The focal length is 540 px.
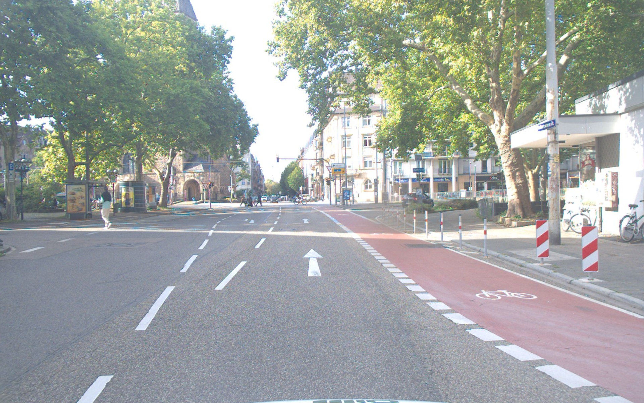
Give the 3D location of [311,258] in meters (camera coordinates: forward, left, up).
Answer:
(12.74, 0.38, -1.35)

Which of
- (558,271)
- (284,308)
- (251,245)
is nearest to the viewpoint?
(284,308)

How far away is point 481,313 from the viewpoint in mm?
6926

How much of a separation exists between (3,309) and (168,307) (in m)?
2.20

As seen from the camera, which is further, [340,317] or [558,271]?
[558,271]

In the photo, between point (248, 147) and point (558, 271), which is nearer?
point (558, 271)

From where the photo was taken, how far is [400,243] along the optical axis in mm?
16488

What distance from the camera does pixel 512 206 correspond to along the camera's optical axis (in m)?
22.9

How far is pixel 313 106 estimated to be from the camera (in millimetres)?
27407

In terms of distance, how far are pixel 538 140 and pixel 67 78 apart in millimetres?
26247

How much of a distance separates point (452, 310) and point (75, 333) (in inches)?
179

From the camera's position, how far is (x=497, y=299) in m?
7.91

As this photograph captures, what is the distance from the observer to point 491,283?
369 inches

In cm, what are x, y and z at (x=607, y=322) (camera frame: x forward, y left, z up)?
(651, -337, -142)

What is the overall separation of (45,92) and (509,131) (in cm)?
2368

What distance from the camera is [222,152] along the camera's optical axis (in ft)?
228

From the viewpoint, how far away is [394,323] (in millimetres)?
6396

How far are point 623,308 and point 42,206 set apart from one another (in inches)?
2106

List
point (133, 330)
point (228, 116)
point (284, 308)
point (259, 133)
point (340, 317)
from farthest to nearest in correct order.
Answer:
point (259, 133)
point (228, 116)
point (284, 308)
point (340, 317)
point (133, 330)

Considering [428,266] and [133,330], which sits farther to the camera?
[428,266]

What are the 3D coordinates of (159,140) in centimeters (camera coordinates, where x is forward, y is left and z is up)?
(4911, 1521, 495)

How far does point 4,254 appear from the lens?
13.8 metres

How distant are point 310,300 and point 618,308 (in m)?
4.21
